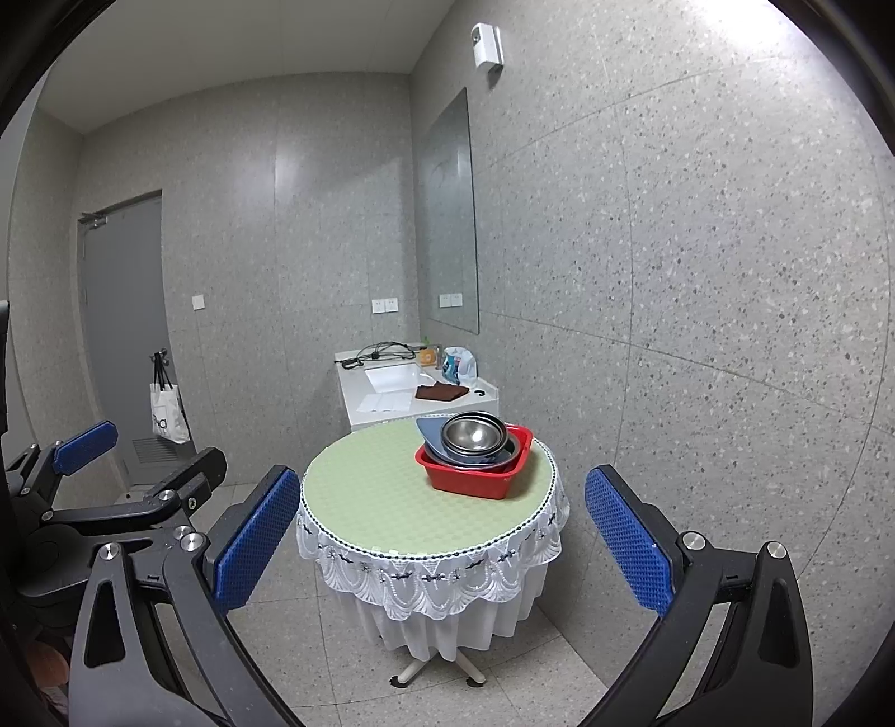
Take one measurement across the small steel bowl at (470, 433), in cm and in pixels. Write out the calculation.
Actual size ~ 13.5 cm
Opposite edges: (441, 434), (507, 434)
Size in pixels = 507 - 441 = 66 px
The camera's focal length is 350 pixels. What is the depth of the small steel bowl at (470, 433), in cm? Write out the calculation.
Distance from the camera = focal length * actual size / size in pixels = 350 * 13.5 / 66 = 71.6 cm
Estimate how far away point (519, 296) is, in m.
1.114
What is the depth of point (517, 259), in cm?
109.1
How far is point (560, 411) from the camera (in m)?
0.991
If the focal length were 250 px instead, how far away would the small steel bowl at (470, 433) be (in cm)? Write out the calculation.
Distance from the camera = focal length * actual size / size in pixels = 250 * 13.5 / 66 = 51.1 cm
